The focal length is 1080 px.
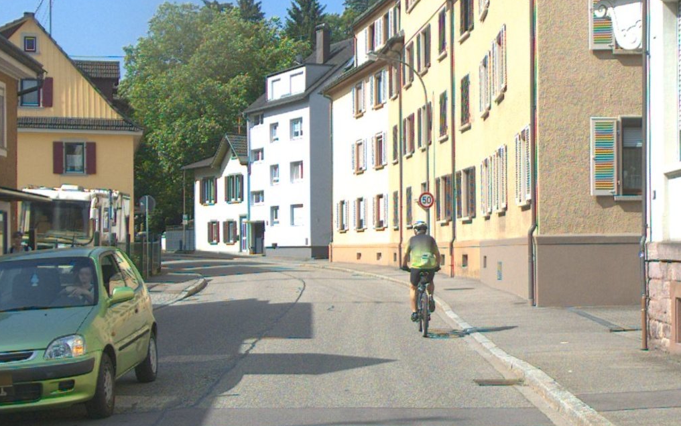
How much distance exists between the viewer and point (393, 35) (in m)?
52.0

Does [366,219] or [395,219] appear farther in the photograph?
[366,219]

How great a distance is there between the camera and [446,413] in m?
9.45

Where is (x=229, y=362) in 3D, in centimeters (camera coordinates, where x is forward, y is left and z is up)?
(1343, 138, -176)

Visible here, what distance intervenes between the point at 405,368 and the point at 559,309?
9.13 meters

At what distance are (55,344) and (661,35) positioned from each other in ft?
25.4

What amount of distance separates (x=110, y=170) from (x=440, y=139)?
624 inches

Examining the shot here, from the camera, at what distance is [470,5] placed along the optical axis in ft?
114

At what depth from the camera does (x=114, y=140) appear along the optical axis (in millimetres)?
47416

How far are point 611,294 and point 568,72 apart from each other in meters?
4.43

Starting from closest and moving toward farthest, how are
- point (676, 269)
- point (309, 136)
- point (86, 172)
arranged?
point (676, 269), point (86, 172), point (309, 136)

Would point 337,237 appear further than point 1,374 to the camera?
Yes

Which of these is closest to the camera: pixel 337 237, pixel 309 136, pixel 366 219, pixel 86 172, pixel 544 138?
pixel 544 138

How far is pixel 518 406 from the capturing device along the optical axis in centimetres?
987

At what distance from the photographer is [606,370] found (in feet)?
36.9

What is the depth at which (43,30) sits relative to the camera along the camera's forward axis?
4668 cm

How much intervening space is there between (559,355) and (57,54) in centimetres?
3778

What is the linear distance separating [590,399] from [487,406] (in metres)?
0.98

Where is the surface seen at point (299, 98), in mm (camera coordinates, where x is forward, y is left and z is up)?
(72730, 2687, 7249)

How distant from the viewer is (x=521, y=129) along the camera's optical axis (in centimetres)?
2477

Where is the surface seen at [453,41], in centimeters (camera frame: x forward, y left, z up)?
(3711, -388, 560)

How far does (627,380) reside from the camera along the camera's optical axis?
10448 millimetres

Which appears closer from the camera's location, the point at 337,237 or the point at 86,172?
the point at 86,172
